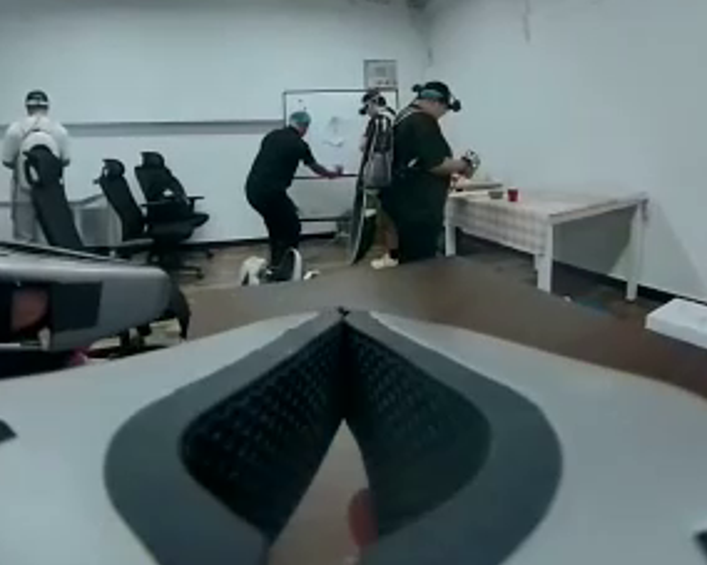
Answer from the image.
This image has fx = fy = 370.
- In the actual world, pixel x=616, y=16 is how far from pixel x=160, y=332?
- Around 3.92 m, point to point.
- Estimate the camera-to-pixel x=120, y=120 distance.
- Roughly 3.63 m.
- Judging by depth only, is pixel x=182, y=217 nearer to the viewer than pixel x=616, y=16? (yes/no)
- no
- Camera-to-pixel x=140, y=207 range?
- The depth is 3.47 m.
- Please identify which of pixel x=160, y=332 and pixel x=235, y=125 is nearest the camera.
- The nearer one is pixel x=160, y=332.
